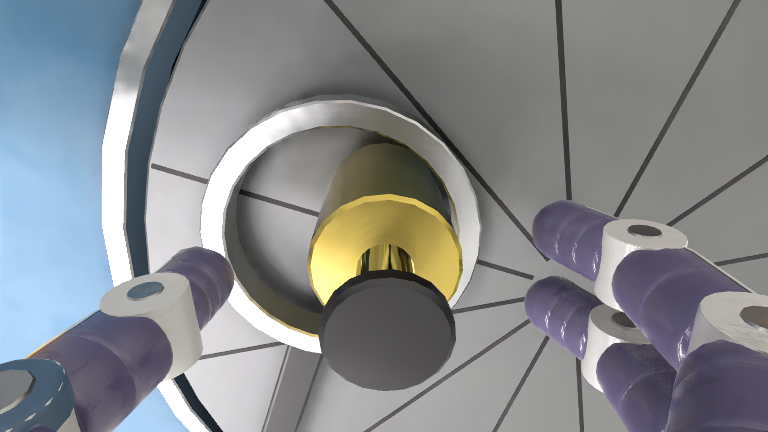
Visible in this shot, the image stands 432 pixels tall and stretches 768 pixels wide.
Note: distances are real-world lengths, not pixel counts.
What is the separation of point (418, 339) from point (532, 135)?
0.107 metres

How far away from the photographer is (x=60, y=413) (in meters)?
0.072

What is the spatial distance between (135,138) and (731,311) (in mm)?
195

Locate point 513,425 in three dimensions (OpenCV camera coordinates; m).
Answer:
(0.066, 0.106, 0.230)

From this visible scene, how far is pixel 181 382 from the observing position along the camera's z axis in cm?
22.8

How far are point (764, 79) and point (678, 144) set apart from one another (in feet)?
0.116

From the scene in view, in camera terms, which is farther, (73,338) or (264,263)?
(264,263)

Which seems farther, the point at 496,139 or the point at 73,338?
the point at 496,139

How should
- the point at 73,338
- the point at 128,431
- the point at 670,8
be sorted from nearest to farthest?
the point at 73,338
the point at 670,8
the point at 128,431

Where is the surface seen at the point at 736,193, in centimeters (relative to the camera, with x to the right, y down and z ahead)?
(14.3, -0.9, 18.4)

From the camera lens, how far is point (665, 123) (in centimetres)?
17.2

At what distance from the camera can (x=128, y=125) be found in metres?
0.175

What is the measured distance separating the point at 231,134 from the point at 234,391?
0.413 ft

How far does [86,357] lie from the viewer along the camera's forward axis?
8.2cm

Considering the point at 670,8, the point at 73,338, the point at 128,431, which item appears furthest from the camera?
the point at 128,431

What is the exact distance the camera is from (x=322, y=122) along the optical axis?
151mm

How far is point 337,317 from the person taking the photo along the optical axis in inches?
3.75

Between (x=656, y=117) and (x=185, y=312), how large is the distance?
17.3cm

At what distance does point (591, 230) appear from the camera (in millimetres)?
105

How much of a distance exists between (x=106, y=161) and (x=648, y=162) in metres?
0.214

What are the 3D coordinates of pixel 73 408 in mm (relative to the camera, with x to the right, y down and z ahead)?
(-52, 33, 77)

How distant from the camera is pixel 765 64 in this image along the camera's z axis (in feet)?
0.540

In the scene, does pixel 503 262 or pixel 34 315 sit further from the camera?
pixel 34 315
